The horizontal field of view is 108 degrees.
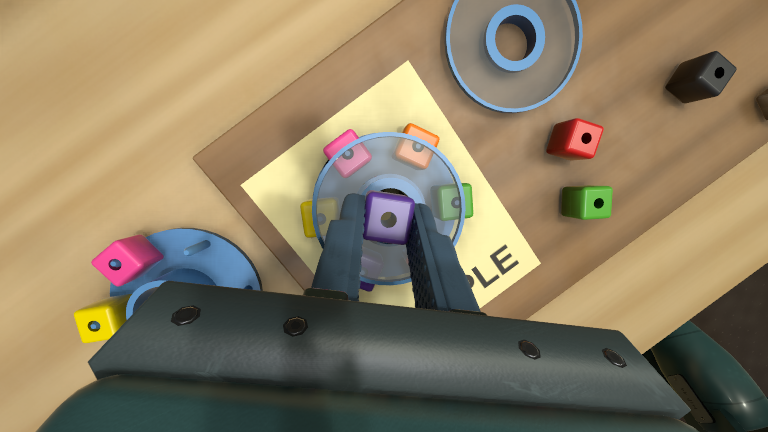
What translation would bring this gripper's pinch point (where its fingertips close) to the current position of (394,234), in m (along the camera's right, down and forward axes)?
(0.004, 0.010, -0.016)

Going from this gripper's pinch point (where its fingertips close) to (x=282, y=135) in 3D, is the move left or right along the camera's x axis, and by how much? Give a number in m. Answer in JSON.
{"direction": "left", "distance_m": 0.073}

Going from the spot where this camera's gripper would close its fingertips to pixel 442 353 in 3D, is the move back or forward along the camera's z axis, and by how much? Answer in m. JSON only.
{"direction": "back", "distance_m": 0.096}

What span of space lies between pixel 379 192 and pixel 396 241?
0.03 meters

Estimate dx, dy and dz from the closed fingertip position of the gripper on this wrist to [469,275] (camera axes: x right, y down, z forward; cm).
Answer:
(6.8, 4.9, 7.5)

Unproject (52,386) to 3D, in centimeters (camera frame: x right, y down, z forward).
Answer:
(-25.6, 13.2, 21.8)

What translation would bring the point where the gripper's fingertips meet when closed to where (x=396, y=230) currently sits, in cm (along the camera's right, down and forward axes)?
(0.5, 0.8, -1.6)

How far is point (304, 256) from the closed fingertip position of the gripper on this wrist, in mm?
92

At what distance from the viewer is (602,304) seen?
0.25m

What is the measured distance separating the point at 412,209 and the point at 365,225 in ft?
0.08

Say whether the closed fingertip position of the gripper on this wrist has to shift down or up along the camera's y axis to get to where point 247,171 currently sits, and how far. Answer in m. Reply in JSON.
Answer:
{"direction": "up", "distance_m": 0.031}

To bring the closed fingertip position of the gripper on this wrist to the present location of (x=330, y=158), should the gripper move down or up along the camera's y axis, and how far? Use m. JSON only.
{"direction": "up", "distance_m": 0.036}

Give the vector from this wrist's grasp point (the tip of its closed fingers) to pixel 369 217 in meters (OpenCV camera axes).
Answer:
(-0.008, 0.001, -0.018)

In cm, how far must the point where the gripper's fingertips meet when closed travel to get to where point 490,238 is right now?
11.3

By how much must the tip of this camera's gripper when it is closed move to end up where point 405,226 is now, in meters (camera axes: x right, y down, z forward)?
(0.010, 0.006, -0.016)

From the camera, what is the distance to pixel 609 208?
0.20 metres

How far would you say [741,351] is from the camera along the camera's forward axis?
122.8 centimetres

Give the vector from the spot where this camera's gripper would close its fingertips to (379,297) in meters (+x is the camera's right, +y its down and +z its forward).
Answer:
(-0.004, 0.065, 0.071)

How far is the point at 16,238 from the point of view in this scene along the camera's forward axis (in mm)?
202

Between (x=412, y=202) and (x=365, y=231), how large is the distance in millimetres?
27
